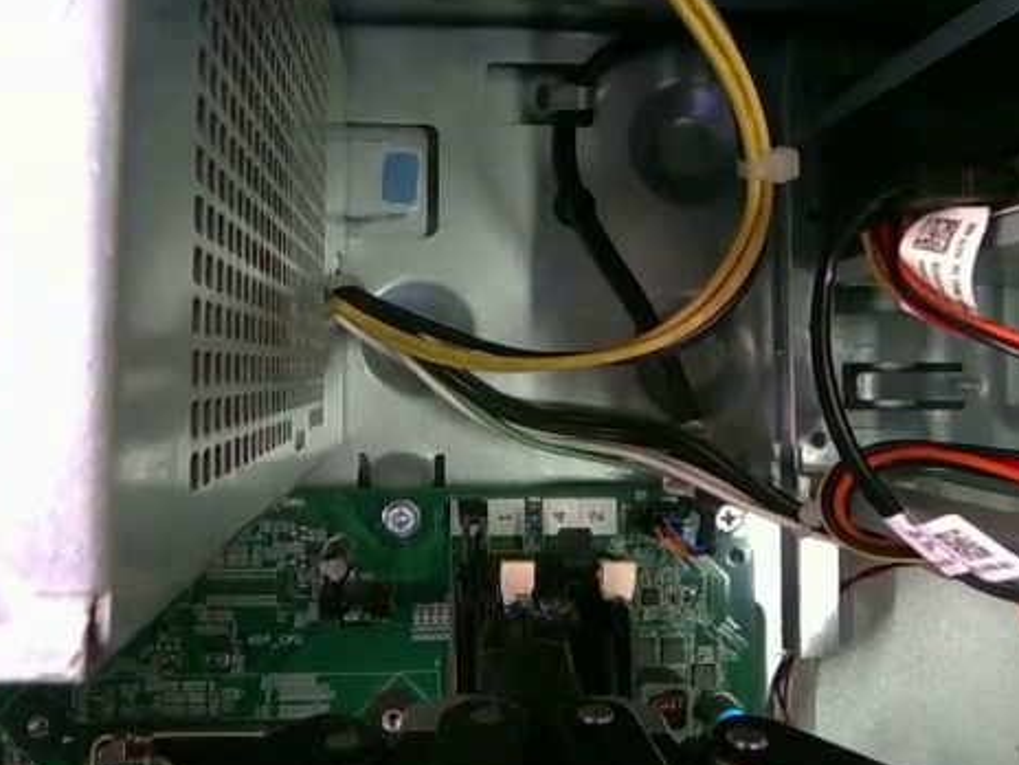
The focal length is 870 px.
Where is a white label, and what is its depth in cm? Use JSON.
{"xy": [941, 247], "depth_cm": 14.0}
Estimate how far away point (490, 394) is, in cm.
18.4
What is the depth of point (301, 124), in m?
0.134
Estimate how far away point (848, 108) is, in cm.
18.8
